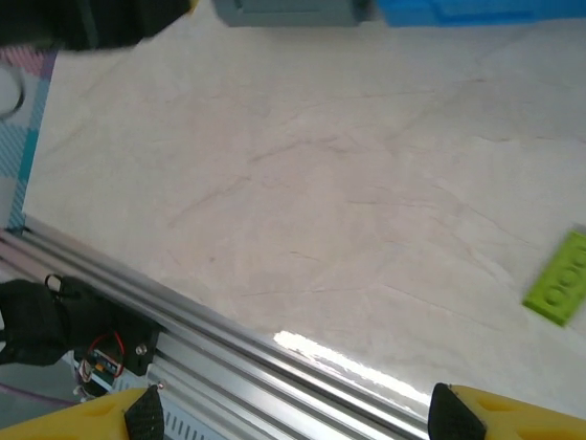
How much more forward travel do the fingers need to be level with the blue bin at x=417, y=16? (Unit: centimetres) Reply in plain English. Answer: The remaining forward travel before the fingers are even with the blue bin at x=417, y=16 is 30.4 cm.
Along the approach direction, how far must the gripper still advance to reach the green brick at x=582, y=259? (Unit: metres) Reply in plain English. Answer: Projected onto the approach axis, the distance from the fingertips to the green brick at x=582, y=259 comes to 0.189 m.
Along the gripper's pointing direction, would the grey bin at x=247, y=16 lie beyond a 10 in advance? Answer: Yes.
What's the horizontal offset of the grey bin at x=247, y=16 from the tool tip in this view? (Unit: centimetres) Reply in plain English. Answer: With respect to the gripper tips, the lateral displacement of the grey bin at x=247, y=16 is 4.3 cm left.
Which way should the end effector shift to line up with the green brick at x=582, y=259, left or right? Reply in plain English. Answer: To bring the tool in line with the green brick at x=582, y=259, nudge it right.
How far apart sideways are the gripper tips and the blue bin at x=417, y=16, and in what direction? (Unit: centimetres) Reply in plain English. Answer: The left-right offset of the blue bin at x=417, y=16 with respect to the end effector is 9.9 cm right.
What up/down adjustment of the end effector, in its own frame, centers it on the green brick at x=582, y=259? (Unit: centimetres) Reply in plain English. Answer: In gripper coordinates, the vertical correction needed to align with the green brick at x=582, y=259 is 5.9 cm down.
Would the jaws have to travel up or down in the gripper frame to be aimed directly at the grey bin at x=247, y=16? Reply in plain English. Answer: To aim directly at the grey bin at x=247, y=16, the end effector must shift, in its own frame, up.
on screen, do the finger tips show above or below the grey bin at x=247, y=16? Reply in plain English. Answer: In the image, the finger tips are below the grey bin at x=247, y=16.
